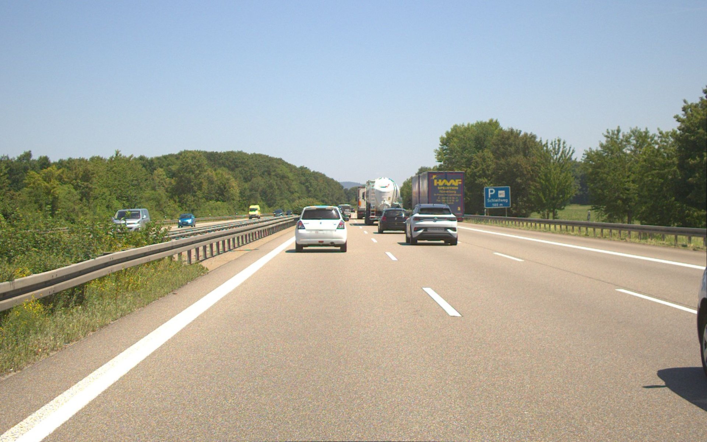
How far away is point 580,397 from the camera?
10088 mm

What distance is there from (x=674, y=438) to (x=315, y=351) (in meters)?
5.41

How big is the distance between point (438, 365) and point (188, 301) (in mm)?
8538

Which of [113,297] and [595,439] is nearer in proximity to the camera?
[595,439]

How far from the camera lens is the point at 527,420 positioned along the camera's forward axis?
9033 millimetres

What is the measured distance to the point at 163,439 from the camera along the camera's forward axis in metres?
8.38

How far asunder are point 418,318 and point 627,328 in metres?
2.87

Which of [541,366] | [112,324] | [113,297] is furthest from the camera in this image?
[113,297]

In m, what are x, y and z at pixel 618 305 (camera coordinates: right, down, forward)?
(4.11, 1.37, 19.39)

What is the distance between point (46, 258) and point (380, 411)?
25.7 ft

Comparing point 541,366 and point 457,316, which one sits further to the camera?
point 457,316

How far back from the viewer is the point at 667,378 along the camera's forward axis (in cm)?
1129

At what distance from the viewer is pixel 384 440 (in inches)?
328

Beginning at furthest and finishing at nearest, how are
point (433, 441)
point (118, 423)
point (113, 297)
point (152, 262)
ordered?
point (152, 262)
point (113, 297)
point (118, 423)
point (433, 441)

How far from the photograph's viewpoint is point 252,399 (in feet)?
32.7

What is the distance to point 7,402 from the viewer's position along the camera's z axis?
9763 mm

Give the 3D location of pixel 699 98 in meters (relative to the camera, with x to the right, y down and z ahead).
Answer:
(17.58, -5.92, 63.76)

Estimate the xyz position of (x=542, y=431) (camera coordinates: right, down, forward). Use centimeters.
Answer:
(130, 145, 859)

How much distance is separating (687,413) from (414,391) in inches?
87.5

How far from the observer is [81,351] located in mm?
13094

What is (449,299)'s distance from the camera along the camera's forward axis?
66.6 ft

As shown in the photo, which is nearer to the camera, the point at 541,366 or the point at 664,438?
the point at 664,438

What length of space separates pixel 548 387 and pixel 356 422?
96.4 inches
